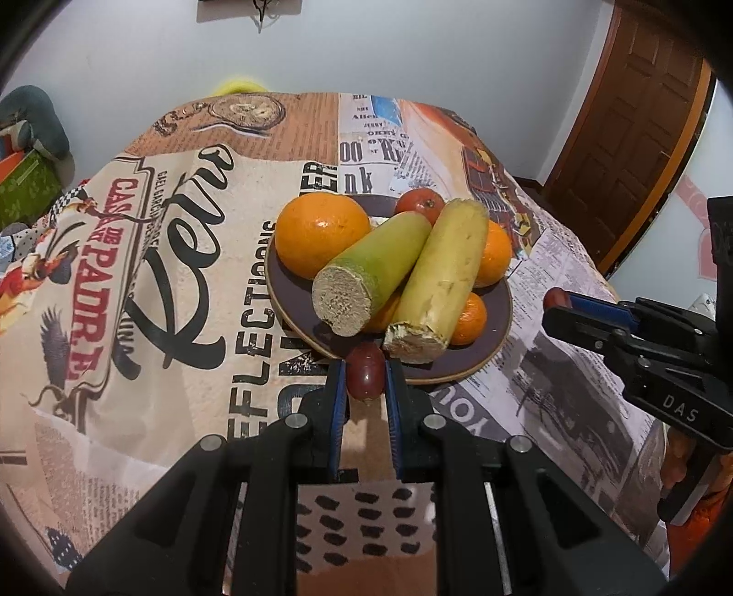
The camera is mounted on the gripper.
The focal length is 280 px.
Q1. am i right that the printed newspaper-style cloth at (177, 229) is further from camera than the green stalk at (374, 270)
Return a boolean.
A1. True

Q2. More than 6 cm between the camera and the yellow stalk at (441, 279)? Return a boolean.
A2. True

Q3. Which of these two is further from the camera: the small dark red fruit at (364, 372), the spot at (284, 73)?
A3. spot at (284, 73)

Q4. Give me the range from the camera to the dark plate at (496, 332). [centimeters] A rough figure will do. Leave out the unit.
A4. 19

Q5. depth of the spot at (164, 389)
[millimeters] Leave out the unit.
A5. 132

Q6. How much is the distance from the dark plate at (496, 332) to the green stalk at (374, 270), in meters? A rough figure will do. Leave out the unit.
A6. 0.11

